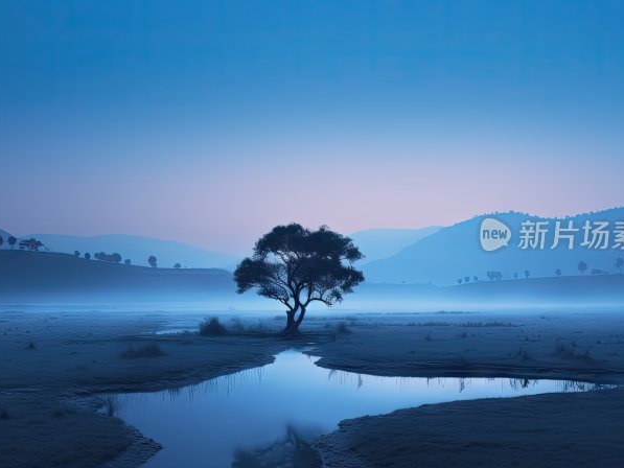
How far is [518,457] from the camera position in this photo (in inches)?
525

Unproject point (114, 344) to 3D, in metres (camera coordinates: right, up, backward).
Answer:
(-14.30, -8.00, -42.70)

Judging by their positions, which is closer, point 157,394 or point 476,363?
point 157,394

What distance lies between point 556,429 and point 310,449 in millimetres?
6441

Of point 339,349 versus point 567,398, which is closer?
point 567,398

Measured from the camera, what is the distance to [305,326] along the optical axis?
78.3 m

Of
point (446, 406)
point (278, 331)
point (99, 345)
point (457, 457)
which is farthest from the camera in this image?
point (278, 331)

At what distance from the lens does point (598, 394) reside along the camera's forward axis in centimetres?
2135

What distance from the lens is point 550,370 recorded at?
29.9 m

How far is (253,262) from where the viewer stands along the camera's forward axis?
205ft

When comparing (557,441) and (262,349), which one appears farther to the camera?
(262,349)

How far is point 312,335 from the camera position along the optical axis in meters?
57.9

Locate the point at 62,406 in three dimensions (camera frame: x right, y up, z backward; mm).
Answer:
(-7947, -5510, -18713)

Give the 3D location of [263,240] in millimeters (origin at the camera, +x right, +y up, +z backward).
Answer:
(-5045, -740, -62154)

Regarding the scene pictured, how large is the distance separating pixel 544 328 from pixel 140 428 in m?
56.9

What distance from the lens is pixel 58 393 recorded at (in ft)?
72.3

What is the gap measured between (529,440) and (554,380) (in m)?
14.0

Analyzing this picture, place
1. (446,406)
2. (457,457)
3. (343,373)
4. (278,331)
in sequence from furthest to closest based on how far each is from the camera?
(278,331) > (343,373) > (446,406) > (457,457)

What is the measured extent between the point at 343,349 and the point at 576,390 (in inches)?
791

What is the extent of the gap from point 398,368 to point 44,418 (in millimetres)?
19232

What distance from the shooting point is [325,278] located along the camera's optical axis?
61789mm

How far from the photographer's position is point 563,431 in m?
15.5

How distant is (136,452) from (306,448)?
14.3 ft
